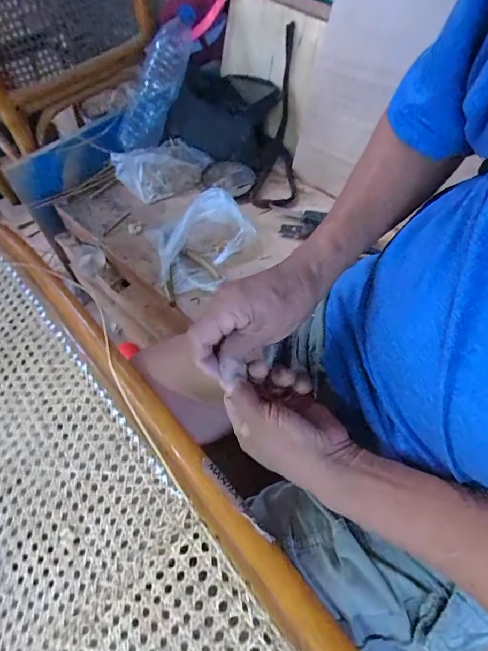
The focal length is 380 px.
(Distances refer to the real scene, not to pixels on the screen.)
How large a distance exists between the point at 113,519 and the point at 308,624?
18.7 cm

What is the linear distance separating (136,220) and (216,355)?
0.480 meters

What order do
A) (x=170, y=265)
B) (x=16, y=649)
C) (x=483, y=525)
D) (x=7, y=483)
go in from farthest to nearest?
(x=170, y=265) > (x=7, y=483) > (x=16, y=649) > (x=483, y=525)

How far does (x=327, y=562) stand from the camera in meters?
0.308

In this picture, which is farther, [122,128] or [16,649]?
[122,128]

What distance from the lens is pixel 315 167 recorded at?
73.5 centimetres

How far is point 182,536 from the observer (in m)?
0.329

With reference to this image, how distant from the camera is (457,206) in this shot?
273 mm

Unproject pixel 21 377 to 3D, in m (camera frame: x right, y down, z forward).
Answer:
(-0.258, 0.061, 0.444)

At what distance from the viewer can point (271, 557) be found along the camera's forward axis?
31.2cm

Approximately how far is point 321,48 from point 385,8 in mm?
106

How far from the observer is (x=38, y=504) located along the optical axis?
0.380 metres

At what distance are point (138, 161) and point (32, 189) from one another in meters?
0.202

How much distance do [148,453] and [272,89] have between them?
692 mm

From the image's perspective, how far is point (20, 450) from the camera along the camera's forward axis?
40.9 cm

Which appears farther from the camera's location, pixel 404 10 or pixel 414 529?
pixel 404 10

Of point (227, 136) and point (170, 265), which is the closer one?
point (170, 265)

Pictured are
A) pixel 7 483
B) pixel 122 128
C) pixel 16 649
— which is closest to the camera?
pixel 16 649

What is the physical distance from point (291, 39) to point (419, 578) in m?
0.842

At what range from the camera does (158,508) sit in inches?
13.52

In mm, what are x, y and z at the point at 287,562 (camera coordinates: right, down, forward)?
(35, 193, 310)

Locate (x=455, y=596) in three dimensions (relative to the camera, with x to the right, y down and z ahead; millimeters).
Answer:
(155, 198, 280)

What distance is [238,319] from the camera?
11.40 inches
